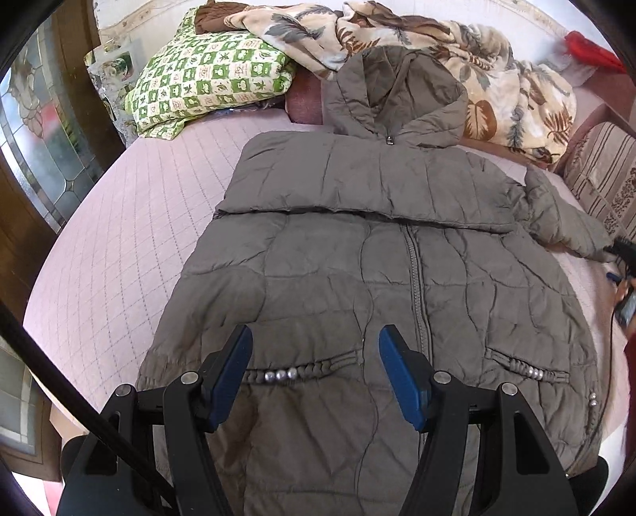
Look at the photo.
Which of the spot at pixel (518, 180) and the spot at pixel (235, 300) is at the front, depth-wise?

the spot at pixel (235, 300)

Find the distance between the spot at pixel (336, 412) and the spot at pixel (453, 218). [inches]

about 9.9 inches

Taking 20 inches as the threshold, is the spot at pixel (151, 331) beyond it from the camera? Return a boolean.

false

Is the spot at pixel (480, 342) nearer than 16 inches to the camera or not? Return a boolean.

true

